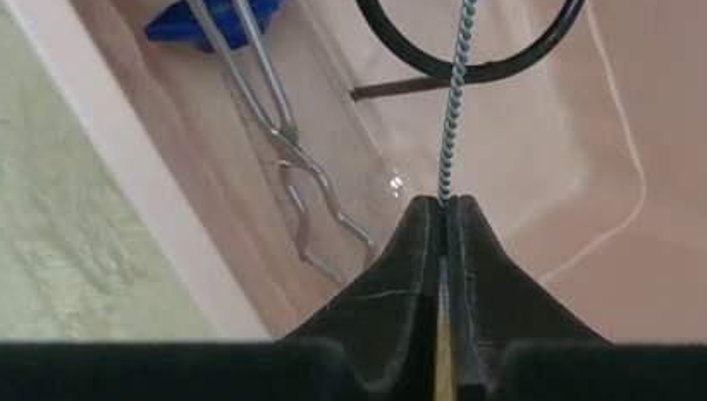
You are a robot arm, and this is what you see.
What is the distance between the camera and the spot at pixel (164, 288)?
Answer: roughly 34.1 cm
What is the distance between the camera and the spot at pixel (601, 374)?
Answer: roughly 3.4 cm
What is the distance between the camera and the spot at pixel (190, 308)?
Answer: roughly 34.8 cm
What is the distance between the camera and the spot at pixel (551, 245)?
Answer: roughly 37.2 cm
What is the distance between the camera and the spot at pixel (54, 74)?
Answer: roughly 16.5 cm
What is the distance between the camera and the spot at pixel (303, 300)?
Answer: roughly 36.1 cm
